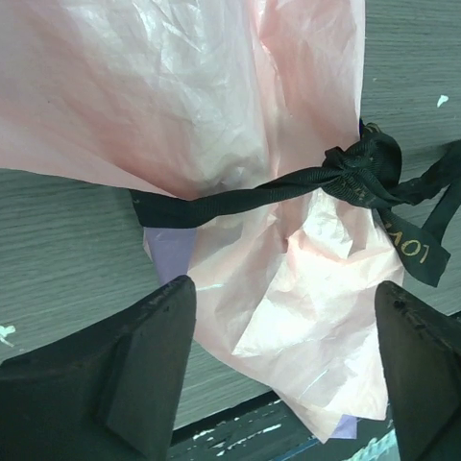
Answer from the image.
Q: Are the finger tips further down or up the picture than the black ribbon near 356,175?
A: down
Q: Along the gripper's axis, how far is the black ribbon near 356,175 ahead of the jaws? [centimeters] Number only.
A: 3.8
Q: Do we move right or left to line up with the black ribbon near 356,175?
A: right
